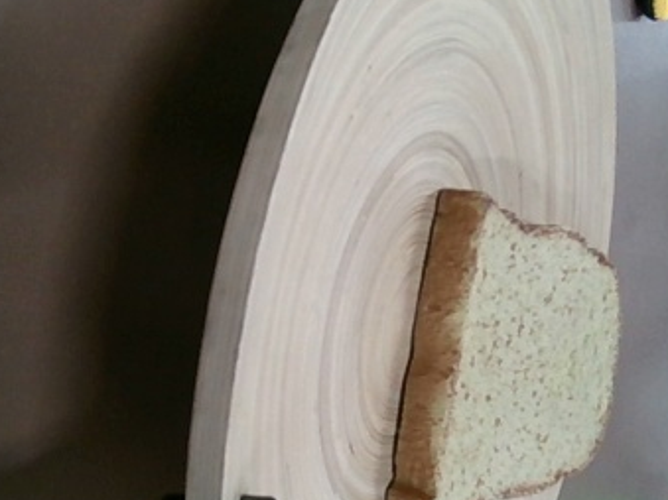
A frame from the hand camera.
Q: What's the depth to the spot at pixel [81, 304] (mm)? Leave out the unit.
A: 166
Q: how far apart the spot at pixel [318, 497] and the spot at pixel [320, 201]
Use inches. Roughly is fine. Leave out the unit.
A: 3
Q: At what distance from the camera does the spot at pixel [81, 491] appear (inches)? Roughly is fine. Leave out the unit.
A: 7
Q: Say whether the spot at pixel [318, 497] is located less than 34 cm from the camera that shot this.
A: Yes.
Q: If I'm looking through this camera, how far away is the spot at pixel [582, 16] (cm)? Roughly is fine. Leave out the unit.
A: 30
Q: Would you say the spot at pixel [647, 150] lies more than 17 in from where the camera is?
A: Yes.
